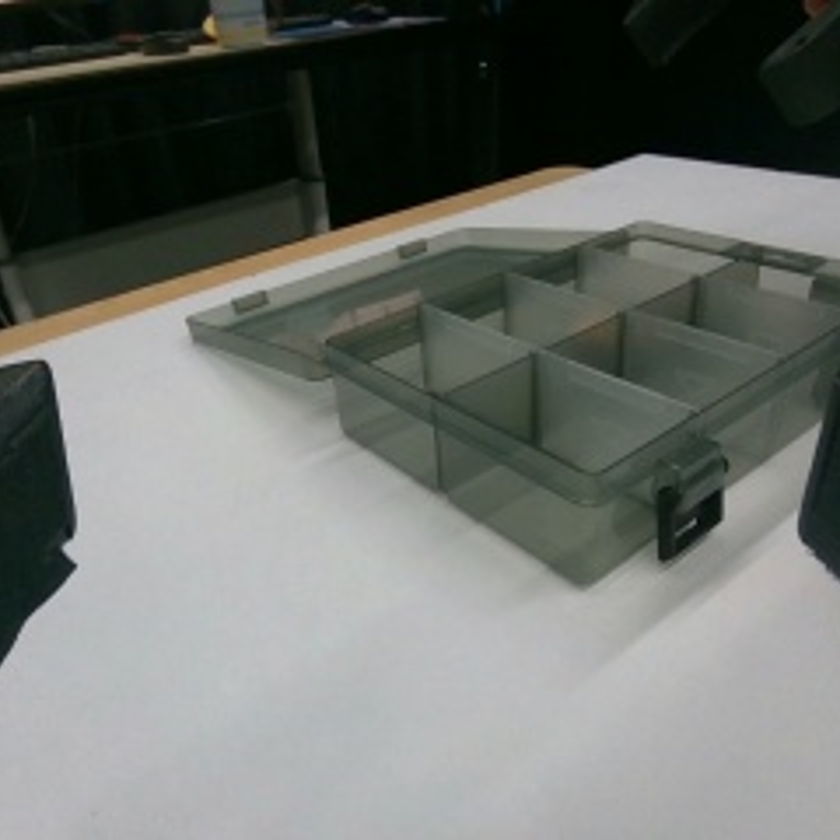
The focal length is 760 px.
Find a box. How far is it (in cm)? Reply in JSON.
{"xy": [586, 383], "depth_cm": 24.8}
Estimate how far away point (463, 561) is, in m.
0.23
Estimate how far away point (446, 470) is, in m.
0.26
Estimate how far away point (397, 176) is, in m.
1.67
